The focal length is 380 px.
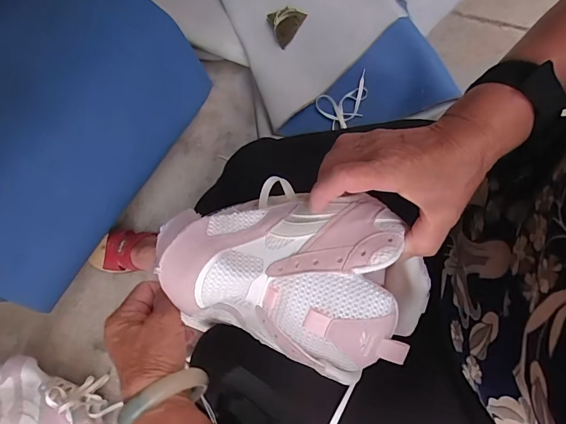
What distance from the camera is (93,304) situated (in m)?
0.81

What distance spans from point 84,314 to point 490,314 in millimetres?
778

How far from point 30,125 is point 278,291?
662 millimetres

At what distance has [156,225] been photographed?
833mm

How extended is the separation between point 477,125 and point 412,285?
5.16 inches

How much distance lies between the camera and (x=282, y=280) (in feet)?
0.96

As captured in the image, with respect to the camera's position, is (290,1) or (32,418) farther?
(290,1)

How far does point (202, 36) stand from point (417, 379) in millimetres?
809

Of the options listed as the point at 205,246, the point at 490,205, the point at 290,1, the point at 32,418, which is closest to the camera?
the point at 205,246

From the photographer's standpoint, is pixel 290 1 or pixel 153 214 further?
pixel 290 1

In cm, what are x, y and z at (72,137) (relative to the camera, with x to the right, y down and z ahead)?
(-41.0, -14.4, 74.3)

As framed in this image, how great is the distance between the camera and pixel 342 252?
0.897ft

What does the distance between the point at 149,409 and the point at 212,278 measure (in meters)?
0.09

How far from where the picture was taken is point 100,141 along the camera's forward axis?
76.7cm

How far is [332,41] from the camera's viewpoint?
1079mm

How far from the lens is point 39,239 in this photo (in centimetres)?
74.8

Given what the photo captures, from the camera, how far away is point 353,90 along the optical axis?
85.8cm

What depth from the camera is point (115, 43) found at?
680 millimetres

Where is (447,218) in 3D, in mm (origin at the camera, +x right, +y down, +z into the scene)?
(114, 5, 265)

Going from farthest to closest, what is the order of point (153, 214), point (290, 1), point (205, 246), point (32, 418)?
point (290, 1) → point (153, 214) → point (32, 418) → point (205, 246)

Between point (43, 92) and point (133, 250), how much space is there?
334mm

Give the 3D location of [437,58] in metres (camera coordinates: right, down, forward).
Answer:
(0.352, -0.351, 0.872)

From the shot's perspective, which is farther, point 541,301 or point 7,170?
point 7,170
